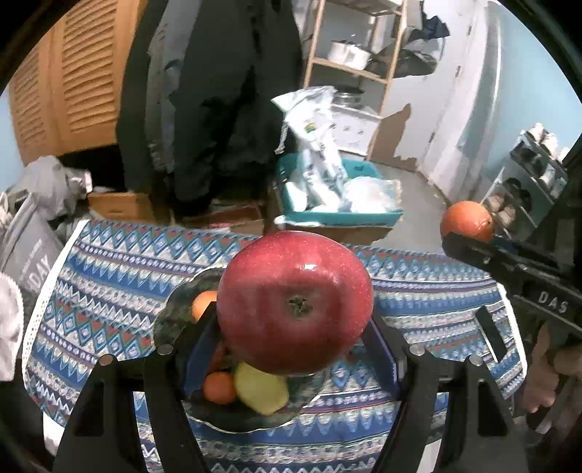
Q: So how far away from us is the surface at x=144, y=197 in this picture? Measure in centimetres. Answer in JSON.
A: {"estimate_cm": 66.3}
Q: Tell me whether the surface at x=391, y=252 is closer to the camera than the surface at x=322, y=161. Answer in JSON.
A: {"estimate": true}
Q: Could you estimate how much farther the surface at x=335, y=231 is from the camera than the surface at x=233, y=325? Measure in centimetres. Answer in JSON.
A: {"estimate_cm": 51.7}
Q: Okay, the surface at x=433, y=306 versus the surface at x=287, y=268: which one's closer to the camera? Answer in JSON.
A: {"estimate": "surface at x=287, y=268"}
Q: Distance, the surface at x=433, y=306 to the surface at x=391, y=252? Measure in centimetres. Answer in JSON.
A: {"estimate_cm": 15.7}
